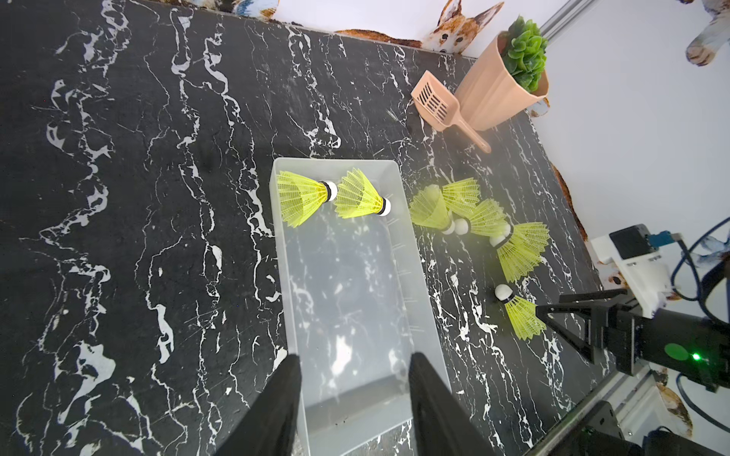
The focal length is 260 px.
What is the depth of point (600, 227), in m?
0.607
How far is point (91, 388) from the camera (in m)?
0.222
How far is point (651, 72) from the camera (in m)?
0.513
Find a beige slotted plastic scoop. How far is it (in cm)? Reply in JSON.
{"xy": [437, 103], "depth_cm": 52.4}
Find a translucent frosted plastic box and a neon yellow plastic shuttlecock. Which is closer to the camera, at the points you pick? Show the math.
Translucent frosted plastic box: at (358, 315), depth ≈ 33.3 cm
Neon yellow plastic shuttlecock: at (528, 325), depth ≈ 40.1 cm
Compare the depths: 33.3 < 40.1
Answer: translucent frosted plastic box
